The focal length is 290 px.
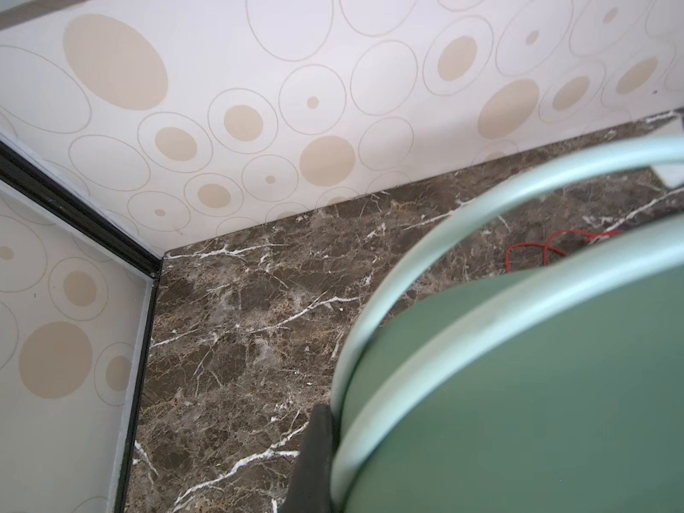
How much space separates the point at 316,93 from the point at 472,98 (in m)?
0.265

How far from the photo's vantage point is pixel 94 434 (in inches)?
17.82

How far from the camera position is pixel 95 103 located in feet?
1.243

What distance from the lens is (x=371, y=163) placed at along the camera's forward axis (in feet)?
1.821

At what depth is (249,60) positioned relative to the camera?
0.376 m

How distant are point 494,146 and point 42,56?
0.699 metres

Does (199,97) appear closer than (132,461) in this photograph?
Yes

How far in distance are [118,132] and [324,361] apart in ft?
1.456

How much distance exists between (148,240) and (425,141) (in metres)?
0.588

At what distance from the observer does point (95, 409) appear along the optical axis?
18.17 inches

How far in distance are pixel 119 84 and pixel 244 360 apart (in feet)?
1.338

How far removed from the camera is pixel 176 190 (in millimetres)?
515

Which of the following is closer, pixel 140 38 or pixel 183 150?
pixel 140 38

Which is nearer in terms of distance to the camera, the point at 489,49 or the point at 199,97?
the point at 199,97

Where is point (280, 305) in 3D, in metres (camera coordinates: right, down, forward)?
(-0.111, 0.083, 0.516)

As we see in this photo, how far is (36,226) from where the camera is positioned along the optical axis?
438 millimetres

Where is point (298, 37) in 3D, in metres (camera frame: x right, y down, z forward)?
(-0.056, -0.262, 0.367)

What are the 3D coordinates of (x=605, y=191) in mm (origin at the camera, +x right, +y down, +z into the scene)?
(469, -108, 518)

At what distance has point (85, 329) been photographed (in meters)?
0.478

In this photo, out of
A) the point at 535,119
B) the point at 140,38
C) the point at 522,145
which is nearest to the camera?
the point at 140,38

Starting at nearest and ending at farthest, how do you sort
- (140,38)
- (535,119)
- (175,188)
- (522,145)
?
(140,38)
(175,188)
(535,119)
(522,145)

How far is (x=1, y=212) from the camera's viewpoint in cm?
39.7

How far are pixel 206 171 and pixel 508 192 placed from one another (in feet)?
1.725
